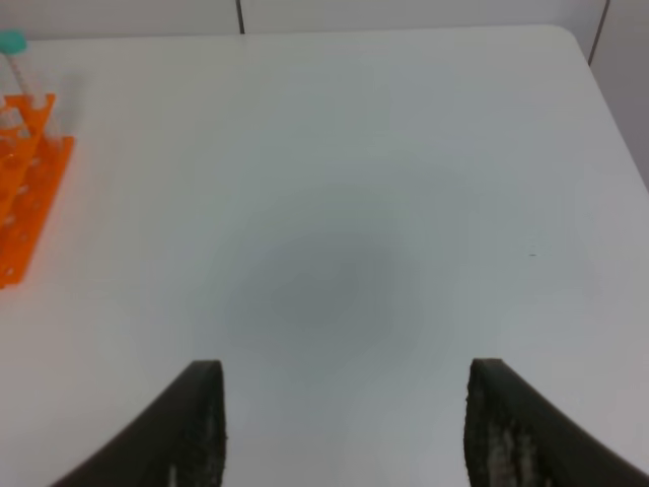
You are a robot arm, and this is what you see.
Operator: Please tell me if, in the camera image, the end effector must shift up or down to be aimed at the teal cap at (x=12, y=40). Tell me briefly.
Robot: Camera frame says up.
Operator: Relative to my fingertips, how far to the side is the teal cap at (x=12, y=40), in meters? A rough figure will do. Tell me briefly.
Robot: Roughly 0.22 metres left for the teal cap at (x=12, y=40).
Operator: Distance the end effector must still advance to draw even with the teal cap at (x=12, y=40), in meters? A rough figure will do. Tell me briefly.
Robot: 0.38 metres or so.
